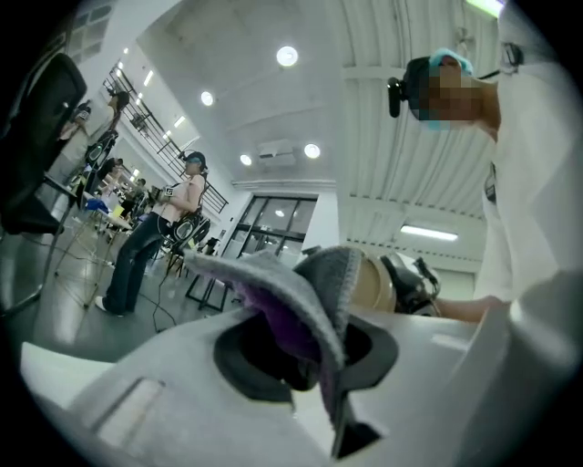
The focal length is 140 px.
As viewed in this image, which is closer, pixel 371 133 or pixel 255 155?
pixel 371 133

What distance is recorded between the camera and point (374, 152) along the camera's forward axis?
1.649 m

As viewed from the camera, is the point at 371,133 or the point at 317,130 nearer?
the point at 371,133

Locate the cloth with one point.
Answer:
[304,286]

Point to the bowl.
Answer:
(371, 281)

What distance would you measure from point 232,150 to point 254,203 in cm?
287.9

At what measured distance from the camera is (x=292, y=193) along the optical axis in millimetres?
5969

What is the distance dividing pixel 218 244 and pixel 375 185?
584.0 centimetres

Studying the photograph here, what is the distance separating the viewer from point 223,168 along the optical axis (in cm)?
616.0

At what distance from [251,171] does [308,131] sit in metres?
3.572

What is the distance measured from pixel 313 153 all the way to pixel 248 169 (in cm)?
367.4

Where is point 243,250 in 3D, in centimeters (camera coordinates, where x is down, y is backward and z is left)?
(79.5, -541.3, 227.0)

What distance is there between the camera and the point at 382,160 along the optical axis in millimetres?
1704

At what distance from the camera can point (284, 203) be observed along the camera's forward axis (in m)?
6.165

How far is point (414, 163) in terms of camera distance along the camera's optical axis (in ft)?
4.943

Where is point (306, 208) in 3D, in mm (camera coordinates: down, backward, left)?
(-951, -5720, -321)

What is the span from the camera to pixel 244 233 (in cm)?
586.9

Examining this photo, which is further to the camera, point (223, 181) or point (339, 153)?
point (223, 181)

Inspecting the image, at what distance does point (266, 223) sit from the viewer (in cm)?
582.5
